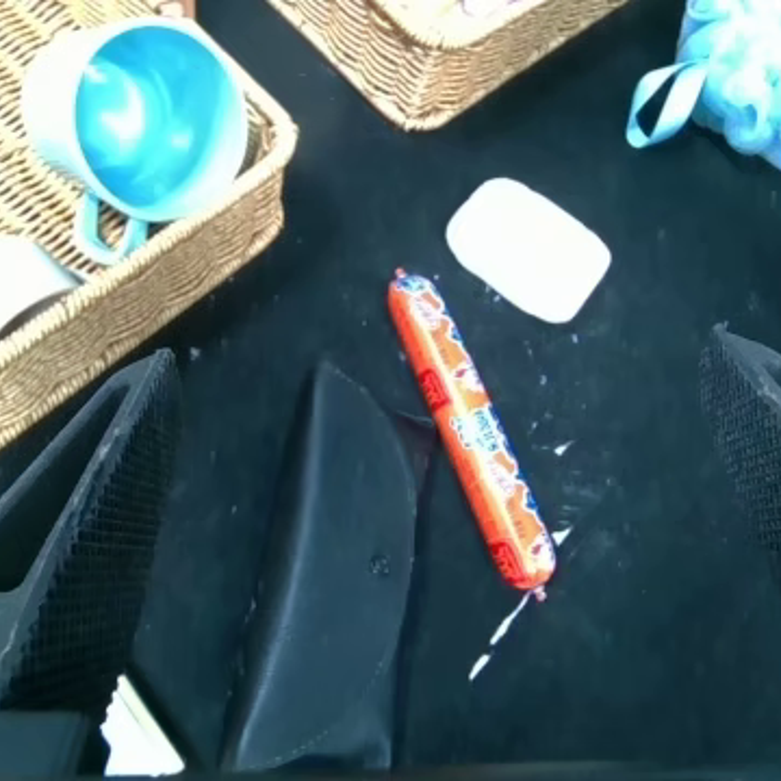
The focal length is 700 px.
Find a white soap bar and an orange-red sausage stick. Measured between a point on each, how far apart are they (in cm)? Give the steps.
White soap bar: pixel (523, 246), depth ≈ 39.7 cm
Orange-red sausage stick: pixel (447, 378), depth ≈ 33.9 cm
Gap in the image plane ≈ 9.0 cm
Depth gap = 39.7 − 33.9 = 5.8 cm
Straight-line distance = √(gap in the image plane² + depth gap²) = √(9.0² + 5.8²) = 10.7 cm
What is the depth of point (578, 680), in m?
0.319
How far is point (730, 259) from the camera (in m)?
0.434
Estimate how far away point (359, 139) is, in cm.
41.6
